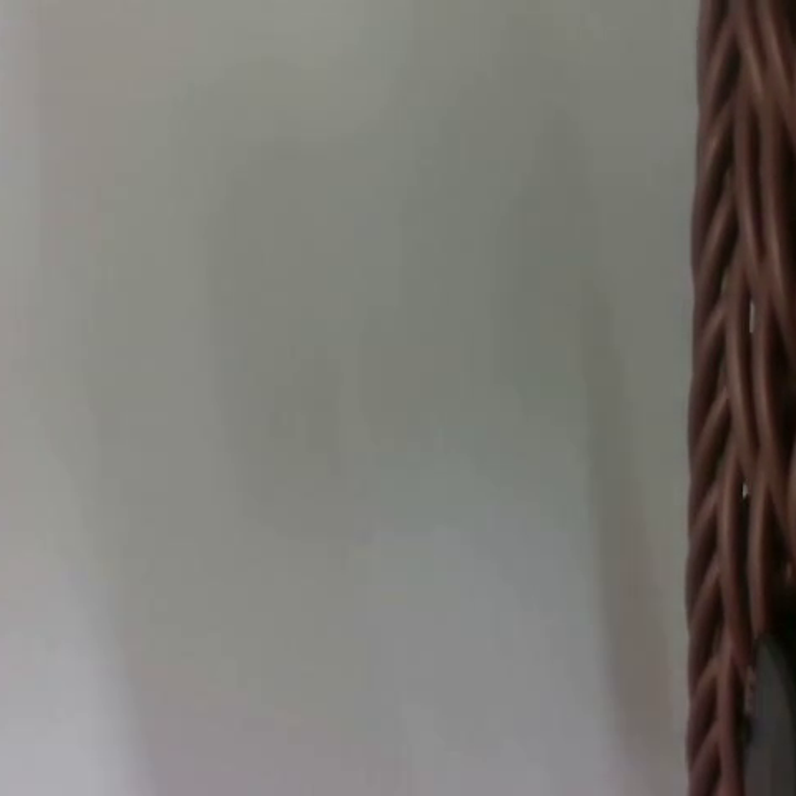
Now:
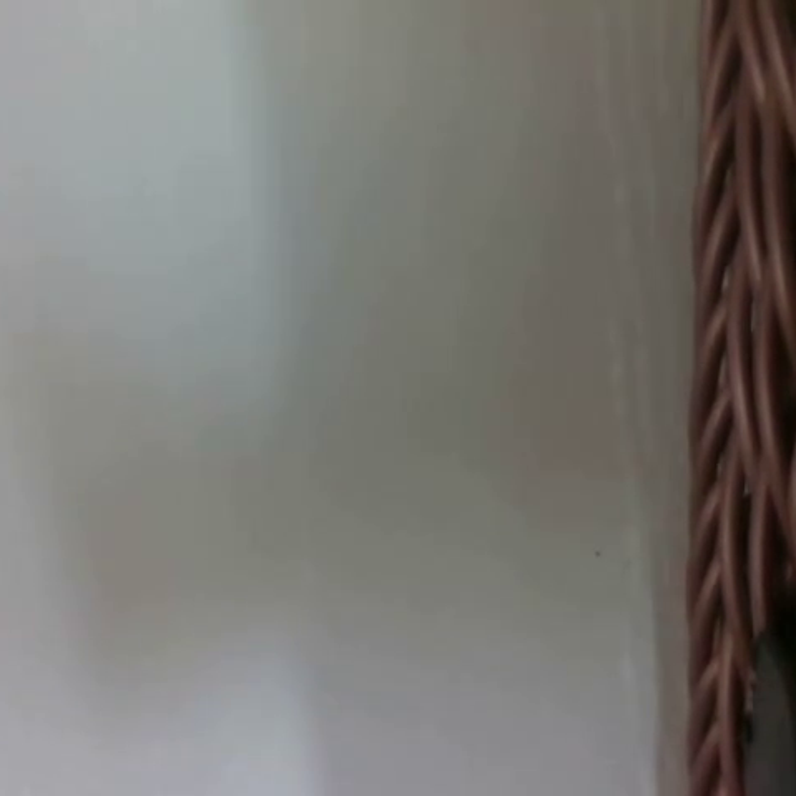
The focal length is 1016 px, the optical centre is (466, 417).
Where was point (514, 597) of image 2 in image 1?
[507, 327]
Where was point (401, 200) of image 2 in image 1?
[447, 49]
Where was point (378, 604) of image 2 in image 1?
[417, 310]
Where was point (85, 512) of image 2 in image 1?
[244, 210]
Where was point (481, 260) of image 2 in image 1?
[496, 96]
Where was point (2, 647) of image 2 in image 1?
[191, 282]
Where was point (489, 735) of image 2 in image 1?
[485, 417]
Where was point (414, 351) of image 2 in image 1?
[450, 148]
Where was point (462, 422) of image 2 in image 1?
[479, 202]
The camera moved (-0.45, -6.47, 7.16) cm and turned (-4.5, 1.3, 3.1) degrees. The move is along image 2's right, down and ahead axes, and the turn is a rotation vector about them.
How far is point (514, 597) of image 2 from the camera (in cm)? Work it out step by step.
Same point in image 1: (507, 327)
Lens distortion: small
Corrected for the turn = (507, 327) rotated by (4.5, -1.3, -3.1) degrees = (477, 244)
Disparity in y = 244 - 597 = -353 px
Pixels from centre = 244 - 417 = -173 px
Depth = (focal length × move down - pixels from centre × move ahead) / disparity = (1016 × (-6.47) - (-173) × 7.16) / (-353) = (-6573.52 - (-1238.68)) / (-353) = -5334.84 / (-353) = 15.1 cm
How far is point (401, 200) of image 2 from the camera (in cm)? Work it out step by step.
Same point in image 1: (447, 49)
Lens distortion: small
Corrected for the turn = (447, 49) rotated by (4.5, -1.3, -3.1) degrees = (400, -42)
Disparity in y = -42 - 200 = -242 px
Pixels from centre = -42 - 417 = -459 px
Depth = (focal length × move down - pixels from centre × move ahead) / disparity = (1016 × (-6.47) - (-459) × 7.16) / (-242) = (-6573.52 - (-3286.44)) / (-242) = -3287.08 / (-242) = 13.6 cm
